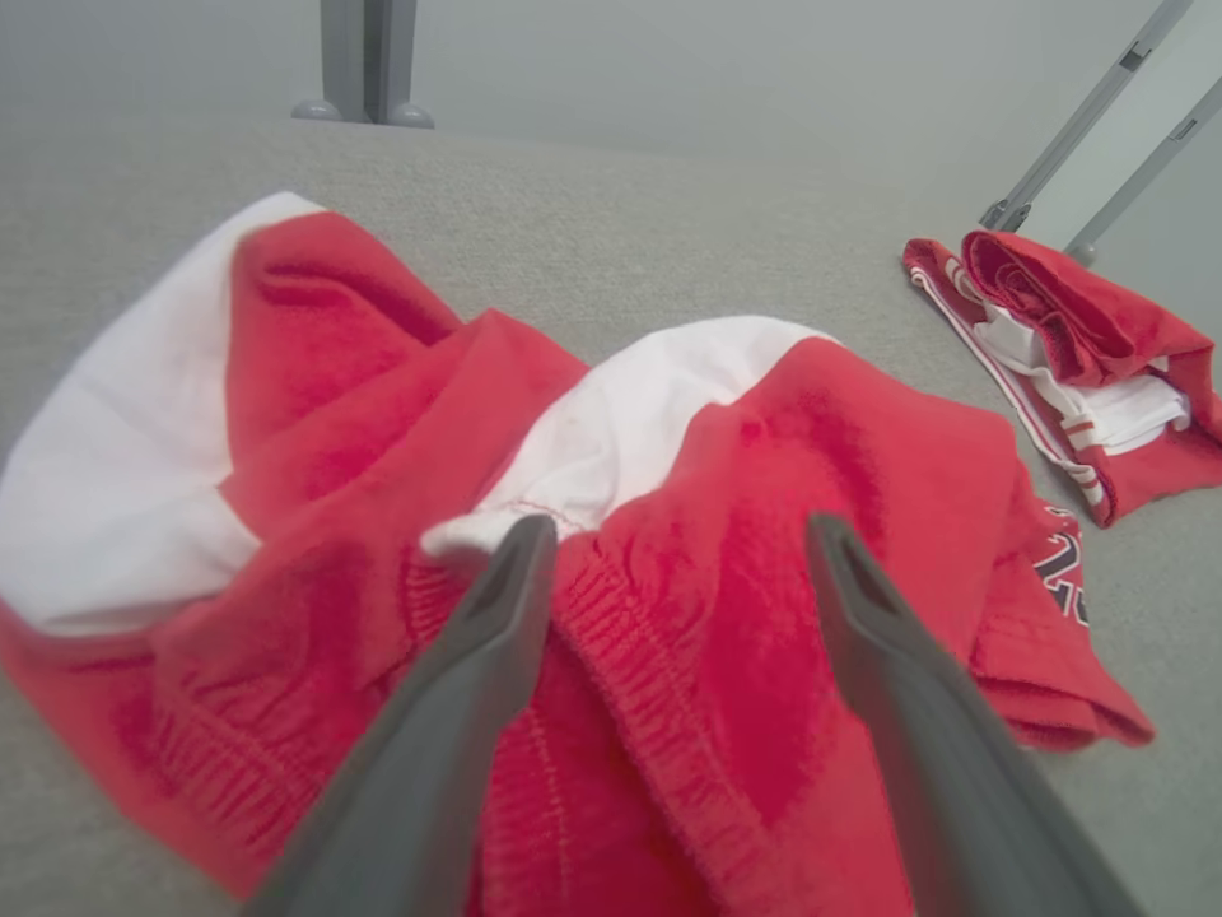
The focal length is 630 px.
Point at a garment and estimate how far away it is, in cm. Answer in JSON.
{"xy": [1095, 361], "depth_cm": 30.0}
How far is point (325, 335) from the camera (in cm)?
13.9
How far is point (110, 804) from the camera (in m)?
0.105
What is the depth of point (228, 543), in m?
0.103
